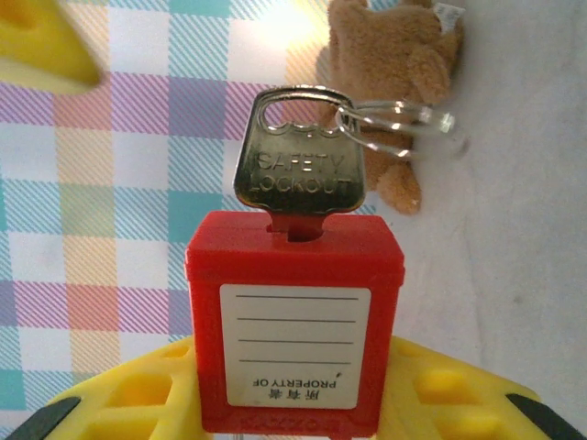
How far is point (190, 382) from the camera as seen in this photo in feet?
0.224

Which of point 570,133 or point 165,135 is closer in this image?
point 570,133

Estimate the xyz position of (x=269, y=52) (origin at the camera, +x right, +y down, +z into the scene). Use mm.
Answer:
(-29, -253, 539)

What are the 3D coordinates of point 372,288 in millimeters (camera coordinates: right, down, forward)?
(15, 12, 63)

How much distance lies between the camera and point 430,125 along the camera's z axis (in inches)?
15.11

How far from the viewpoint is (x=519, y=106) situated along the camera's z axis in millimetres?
258

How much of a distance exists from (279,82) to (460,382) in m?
0.540

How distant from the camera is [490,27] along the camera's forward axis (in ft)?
0.986

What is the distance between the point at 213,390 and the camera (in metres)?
0.072

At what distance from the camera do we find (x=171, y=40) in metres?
0.533

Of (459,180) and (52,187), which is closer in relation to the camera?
(459,180)

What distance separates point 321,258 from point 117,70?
0.595 m

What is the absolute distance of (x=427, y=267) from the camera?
387mm

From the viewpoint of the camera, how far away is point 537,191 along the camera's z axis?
0.772ft

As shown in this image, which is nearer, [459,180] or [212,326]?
[212,326]

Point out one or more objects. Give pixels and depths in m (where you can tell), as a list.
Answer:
- ring [385, 124]
- red lock [295, 321]: 0.065 m
- key [295, 169]

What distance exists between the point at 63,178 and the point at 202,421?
0.618 metres
